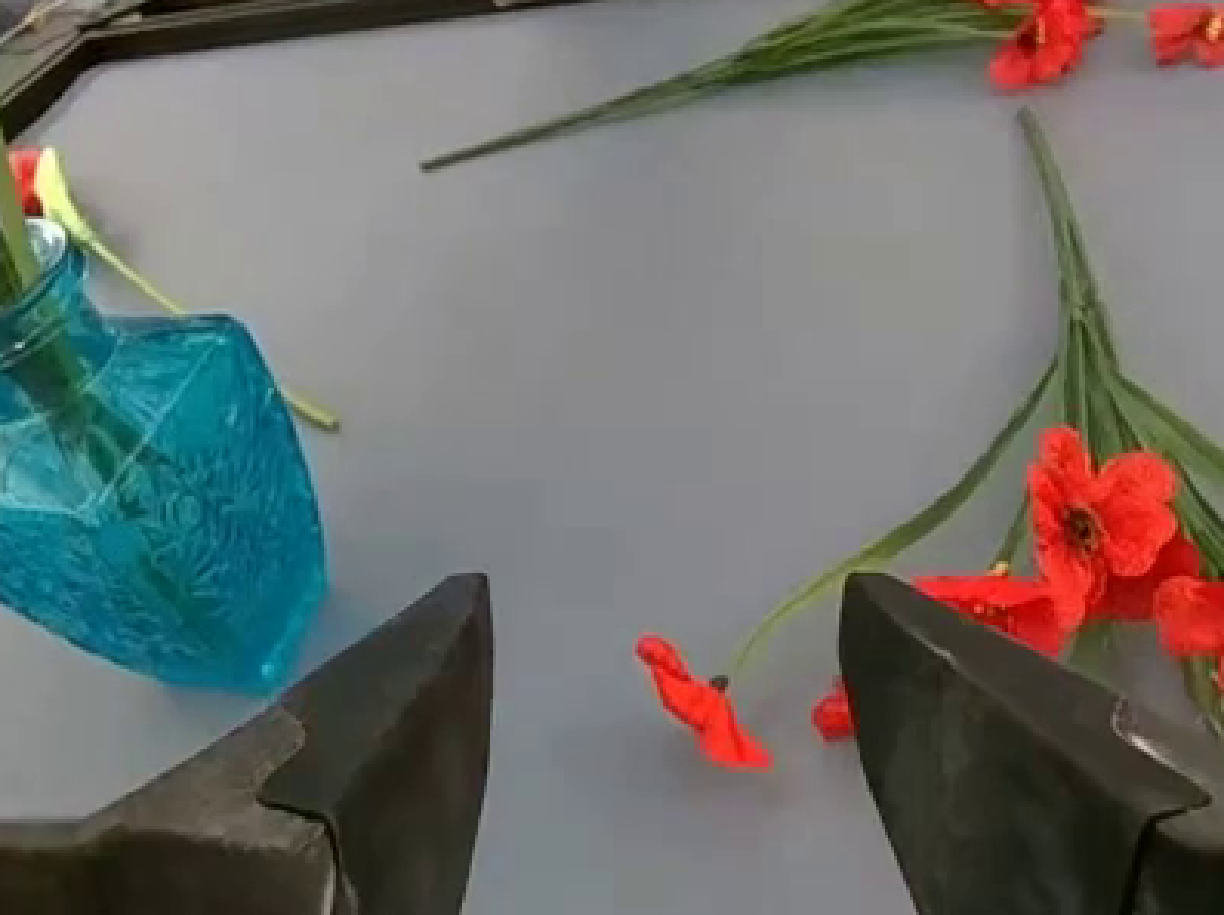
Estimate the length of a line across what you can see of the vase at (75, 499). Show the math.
True size: about 8.1 cm
Endpoints: (10, 605), (188, 317)
Size in pixels = sqrt((188 - 10)^2 + (605 - 317)^2) = 339 px
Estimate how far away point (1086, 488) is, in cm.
20.7
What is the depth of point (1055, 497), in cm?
20.6
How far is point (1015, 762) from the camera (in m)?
0.071
